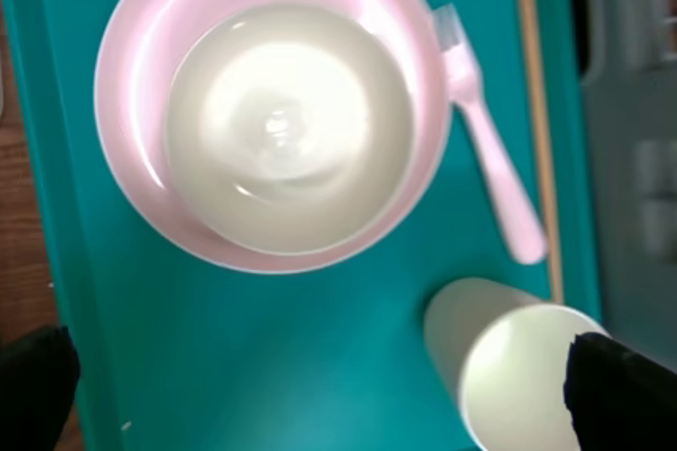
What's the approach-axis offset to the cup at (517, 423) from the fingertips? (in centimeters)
About 9.4 centimeters along the axis.
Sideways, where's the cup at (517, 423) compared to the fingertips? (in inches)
Around 3.6 inches right.
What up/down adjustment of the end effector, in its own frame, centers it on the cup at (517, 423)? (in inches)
Move 5.6 inches down.
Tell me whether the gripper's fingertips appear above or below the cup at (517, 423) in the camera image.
The gripper's fingertips appear above the cup at (517, 423) in the camera image.
